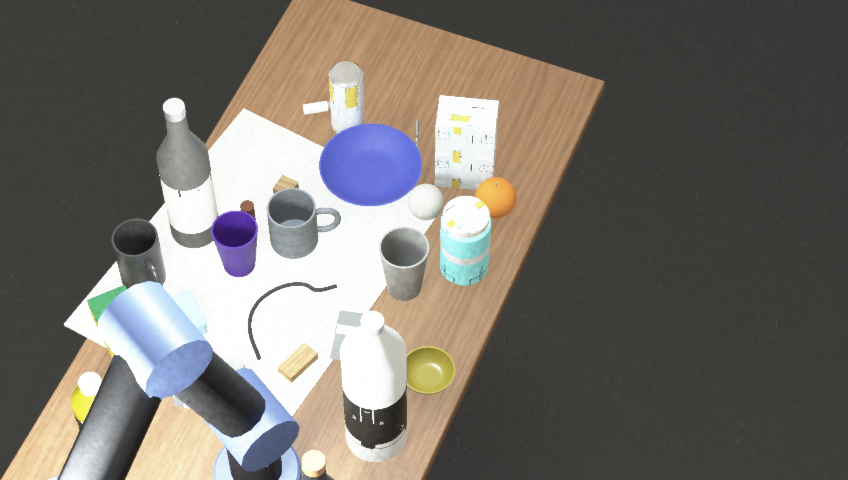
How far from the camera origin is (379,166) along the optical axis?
2.813 m

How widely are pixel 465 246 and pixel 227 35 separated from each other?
4.437 feet

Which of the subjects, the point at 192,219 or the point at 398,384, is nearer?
the point at 398,384

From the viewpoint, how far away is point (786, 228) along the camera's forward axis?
3512 mm

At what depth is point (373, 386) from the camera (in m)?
2.347

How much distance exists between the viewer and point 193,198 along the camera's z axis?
2.623 m

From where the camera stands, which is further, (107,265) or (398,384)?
(107,265)

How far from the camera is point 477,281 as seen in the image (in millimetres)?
2691

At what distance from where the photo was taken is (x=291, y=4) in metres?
3.014

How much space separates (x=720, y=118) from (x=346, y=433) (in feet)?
4.768

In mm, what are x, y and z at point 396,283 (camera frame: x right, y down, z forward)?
(-41, 64, 2630)

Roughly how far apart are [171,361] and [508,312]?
1448 millimetres

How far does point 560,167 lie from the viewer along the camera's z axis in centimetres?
282.3

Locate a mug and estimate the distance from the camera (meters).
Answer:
(138, 253), 2.700 meters

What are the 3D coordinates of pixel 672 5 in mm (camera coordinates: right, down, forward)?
(537, -507, 3841)

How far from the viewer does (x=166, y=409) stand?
2.573 metres

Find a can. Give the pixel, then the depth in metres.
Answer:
(346, 95), 2.762 metres

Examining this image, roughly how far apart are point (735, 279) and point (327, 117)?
987 millimetres

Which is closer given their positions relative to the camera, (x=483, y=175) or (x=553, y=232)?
(x=483, y=175)
